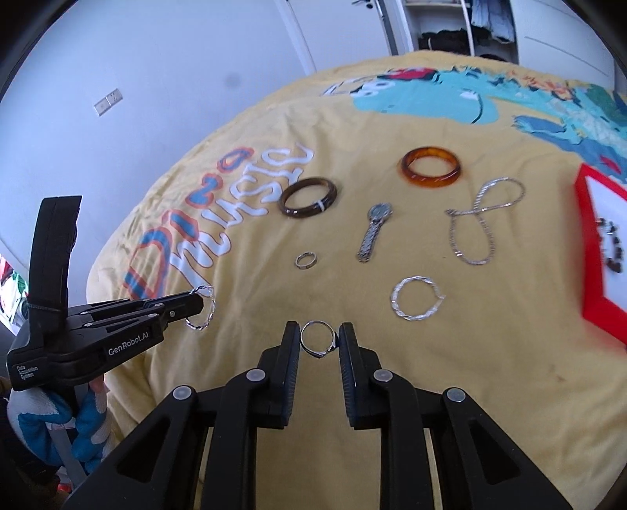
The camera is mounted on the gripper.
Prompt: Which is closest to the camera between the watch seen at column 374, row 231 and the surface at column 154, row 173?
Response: watch seen at column 374, row 231

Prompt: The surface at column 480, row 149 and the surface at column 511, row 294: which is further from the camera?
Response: surface at column 480, row 149

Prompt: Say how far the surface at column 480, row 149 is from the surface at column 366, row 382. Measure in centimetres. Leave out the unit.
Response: 33.2

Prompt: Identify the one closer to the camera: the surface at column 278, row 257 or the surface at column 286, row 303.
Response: surface at column 286, row 303

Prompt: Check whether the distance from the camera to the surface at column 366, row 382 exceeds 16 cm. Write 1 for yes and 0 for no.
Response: 0

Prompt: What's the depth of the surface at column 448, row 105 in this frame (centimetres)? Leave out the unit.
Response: 34.3

